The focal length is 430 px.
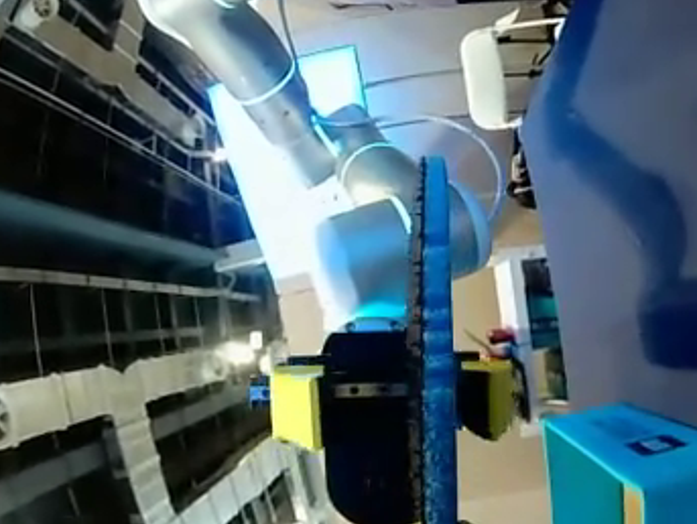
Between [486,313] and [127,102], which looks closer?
[486,313]

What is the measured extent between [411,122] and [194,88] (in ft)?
15.818

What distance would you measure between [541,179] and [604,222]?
32.6 centimetres

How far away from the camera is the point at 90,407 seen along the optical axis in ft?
11.299

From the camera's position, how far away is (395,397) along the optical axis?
8.27 inches

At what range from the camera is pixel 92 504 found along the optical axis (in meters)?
3.039

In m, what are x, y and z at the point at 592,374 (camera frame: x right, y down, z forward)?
(0.454, 0.200, 0.691)

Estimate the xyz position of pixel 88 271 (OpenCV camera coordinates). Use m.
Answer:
(-2.717, -0.074, 3.888)

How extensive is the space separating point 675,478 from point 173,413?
4977 millimetres

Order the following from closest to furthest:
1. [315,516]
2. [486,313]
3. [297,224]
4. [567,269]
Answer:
1. [567,269]
2. [297,224]
3. [486,313]
4. [315,516]

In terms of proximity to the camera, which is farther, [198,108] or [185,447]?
[198,108]

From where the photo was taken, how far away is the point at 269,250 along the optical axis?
7.108 feet

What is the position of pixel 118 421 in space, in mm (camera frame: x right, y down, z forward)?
(-2407, 1403, 3700)

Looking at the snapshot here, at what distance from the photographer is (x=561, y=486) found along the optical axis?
56.0 centimetres

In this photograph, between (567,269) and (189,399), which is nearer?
(567,269)

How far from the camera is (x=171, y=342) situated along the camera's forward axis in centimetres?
478.6

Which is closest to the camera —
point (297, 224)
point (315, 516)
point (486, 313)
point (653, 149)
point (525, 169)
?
point (653, 149)

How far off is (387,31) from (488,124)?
1140 mm

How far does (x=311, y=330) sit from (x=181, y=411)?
302.3 cm

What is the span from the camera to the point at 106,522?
3.083m

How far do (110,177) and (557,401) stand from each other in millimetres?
4853

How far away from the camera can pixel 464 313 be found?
2.269m

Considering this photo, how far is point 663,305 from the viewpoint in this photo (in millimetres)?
419
